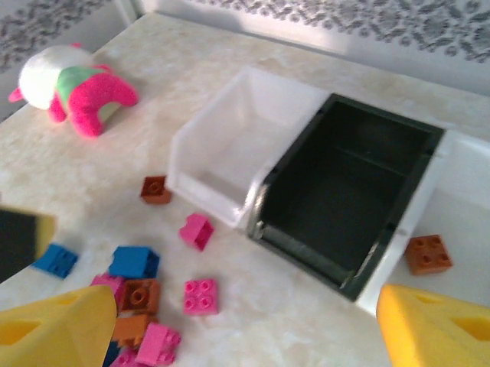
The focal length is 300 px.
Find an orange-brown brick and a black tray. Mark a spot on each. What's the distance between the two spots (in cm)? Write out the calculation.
Orange-brown brick: at (428, 254), depth: about 27.6 cm
Black tray: at (352, 192), depth: about 35.1 cm
Difference in the image plane: about 7.2 cm
Depth difference = 35.1 - 27.6 = 7.5 cm
Distance = sqrt(difference in the image plane^2 + depth difference^2) = sqrt(7.2^2 + 7.5^2) = 10.4 cm
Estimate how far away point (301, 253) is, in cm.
28.6
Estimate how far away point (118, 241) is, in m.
0.37
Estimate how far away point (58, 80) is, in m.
0.46
